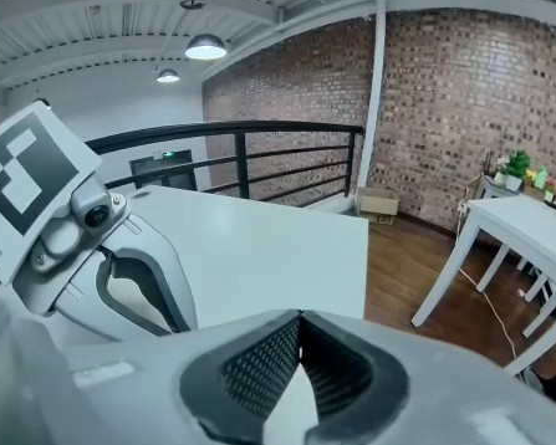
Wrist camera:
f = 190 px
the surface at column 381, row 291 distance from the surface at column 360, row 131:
1.8m
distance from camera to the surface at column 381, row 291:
1.1m
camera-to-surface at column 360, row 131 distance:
1.9m
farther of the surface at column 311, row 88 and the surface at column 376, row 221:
the surface at column 311, row 88
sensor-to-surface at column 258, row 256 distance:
0.3m
